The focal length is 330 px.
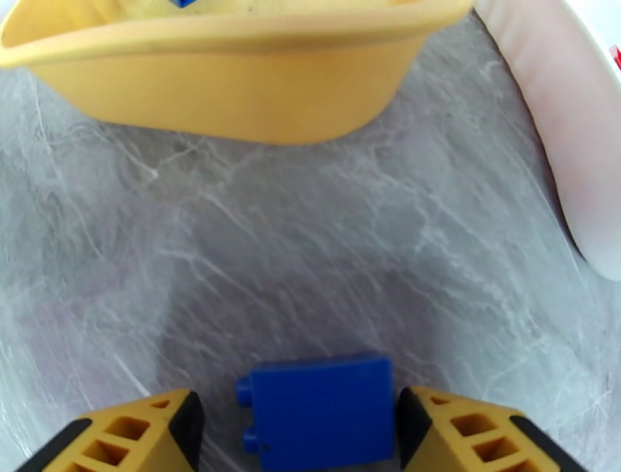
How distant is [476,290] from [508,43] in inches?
4.63

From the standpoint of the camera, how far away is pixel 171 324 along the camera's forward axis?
0.097 metres

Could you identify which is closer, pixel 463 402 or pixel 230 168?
pixel 463 402

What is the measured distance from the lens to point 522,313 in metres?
0.097

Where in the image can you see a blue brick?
(322, 416)

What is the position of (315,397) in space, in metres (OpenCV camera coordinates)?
(0.004, 0.040, 0.078)

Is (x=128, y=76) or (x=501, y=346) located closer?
(x=128, y=76)

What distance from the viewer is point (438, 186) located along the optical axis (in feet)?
0.347

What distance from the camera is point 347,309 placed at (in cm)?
9.8

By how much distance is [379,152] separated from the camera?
10.8 centimetres

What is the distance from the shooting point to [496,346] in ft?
0.311

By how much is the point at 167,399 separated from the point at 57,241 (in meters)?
0.079

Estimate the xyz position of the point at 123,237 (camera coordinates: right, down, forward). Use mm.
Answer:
(-63, -2, 103)

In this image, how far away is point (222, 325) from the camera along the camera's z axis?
0.319 feet

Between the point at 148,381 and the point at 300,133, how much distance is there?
0.309 feet

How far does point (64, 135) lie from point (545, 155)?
0.219 metres

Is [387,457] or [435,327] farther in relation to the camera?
[435,327]

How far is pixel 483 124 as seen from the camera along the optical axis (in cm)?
11.1
